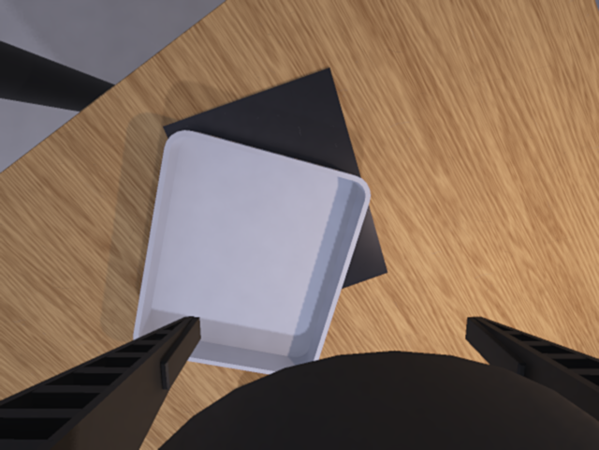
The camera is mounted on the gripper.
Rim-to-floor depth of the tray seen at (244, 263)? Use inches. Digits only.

2

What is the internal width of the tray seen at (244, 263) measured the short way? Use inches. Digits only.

11

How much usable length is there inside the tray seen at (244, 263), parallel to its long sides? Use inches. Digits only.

13

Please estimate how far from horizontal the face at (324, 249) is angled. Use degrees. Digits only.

0

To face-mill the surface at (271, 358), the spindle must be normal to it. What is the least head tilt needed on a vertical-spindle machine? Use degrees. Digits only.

89

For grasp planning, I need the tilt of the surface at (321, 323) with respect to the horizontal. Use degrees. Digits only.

86

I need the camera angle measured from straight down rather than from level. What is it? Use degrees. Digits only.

15

